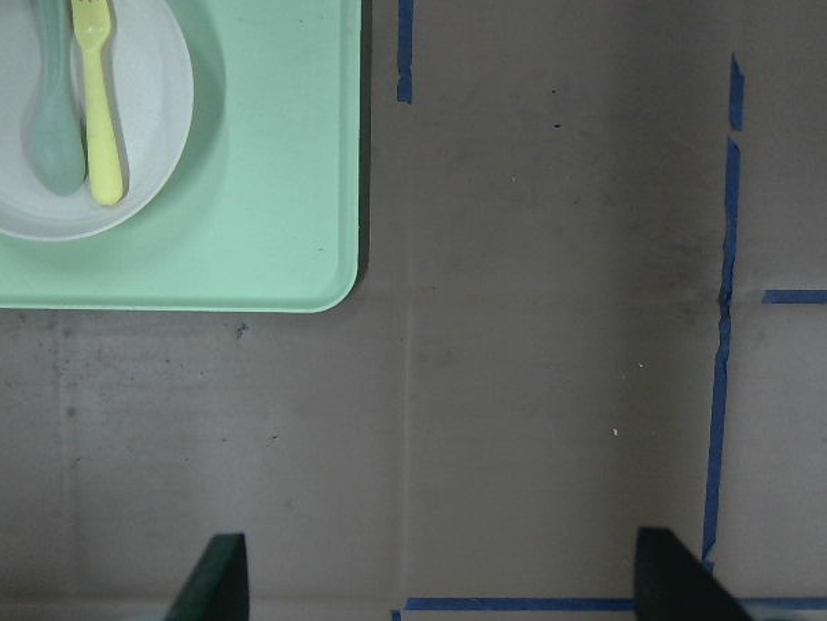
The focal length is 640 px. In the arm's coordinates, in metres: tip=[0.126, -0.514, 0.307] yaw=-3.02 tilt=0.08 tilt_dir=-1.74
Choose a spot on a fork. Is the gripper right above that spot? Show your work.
Fork: at (92, 19)
Spot straight below the gripper: (402, 384)
Gap right in the image ≈ -0.203 m
Gap up in the image ≈ 0.255 m
Image right, in the arm's axes = (cos(yaw), sin(yaw)) = (cos(-3.02), sin(-3.02)) = (-0.993, -0.121)
Image up, in the arm's axes = (-sin(yaw), cos(yaw)) = (0.121, -0.993)
Move = gap right × image right + gap up × image up = -0.203 × (-0.993, -0.121) + 0.255 × (0.121, -0.993) = (0.232, -0.229) m
New position = tip + move = (0.126, -0.514) + (0.232, -0.229) = (0.358, -0.743) m
Distance to move = √(0.232² + (-0.229)²) = 0.326 m
Lined up (within 0.02 m)? 0.326 ≥ 0.02, so no
